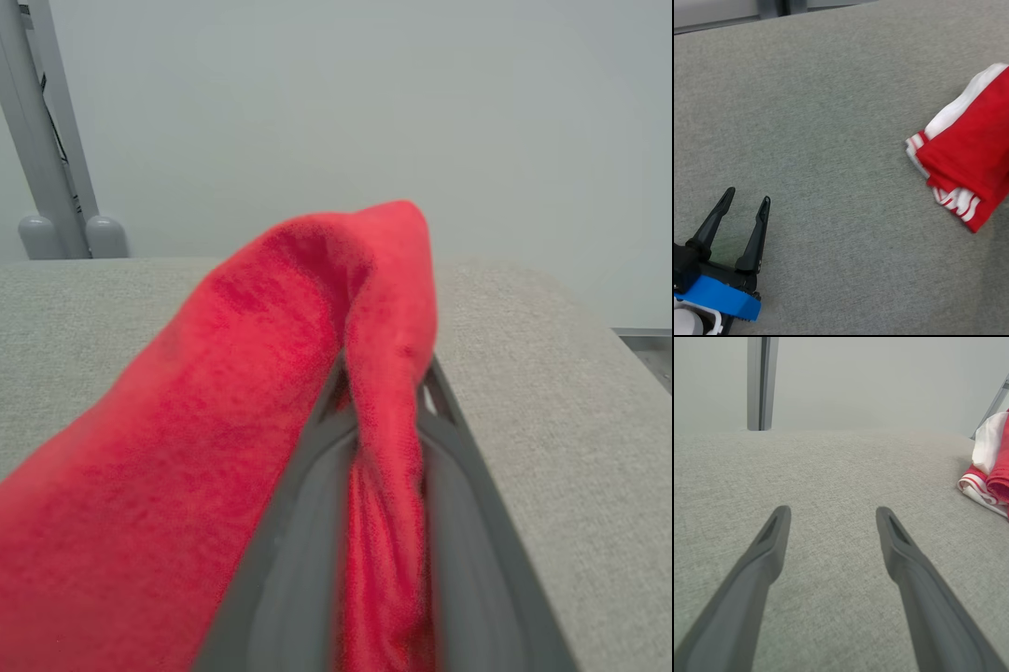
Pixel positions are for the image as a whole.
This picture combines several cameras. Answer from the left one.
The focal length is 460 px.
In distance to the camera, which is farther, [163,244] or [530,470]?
[163,244]

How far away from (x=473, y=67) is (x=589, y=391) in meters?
0.395

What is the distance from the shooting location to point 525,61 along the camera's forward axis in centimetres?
47.0

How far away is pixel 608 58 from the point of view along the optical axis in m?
0.469

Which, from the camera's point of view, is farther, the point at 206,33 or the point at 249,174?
the point at 249,174

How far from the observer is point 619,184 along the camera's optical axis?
572 millimetres

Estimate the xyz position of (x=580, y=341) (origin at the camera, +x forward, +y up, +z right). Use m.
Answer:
(0.282, -0.004, 0.160)

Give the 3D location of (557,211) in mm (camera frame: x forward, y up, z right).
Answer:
(594, 172, 305)

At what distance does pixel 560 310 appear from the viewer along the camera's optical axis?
0.311 m

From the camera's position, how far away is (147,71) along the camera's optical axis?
0.458m

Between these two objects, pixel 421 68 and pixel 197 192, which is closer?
pixel 421 68

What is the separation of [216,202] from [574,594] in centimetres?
52.2

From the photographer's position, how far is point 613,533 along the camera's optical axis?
18.2 cm

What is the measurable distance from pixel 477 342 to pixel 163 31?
0.415m

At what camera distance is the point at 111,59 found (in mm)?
449

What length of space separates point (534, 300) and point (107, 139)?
457mm

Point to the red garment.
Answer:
[217, 421]

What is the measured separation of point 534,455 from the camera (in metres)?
0.208
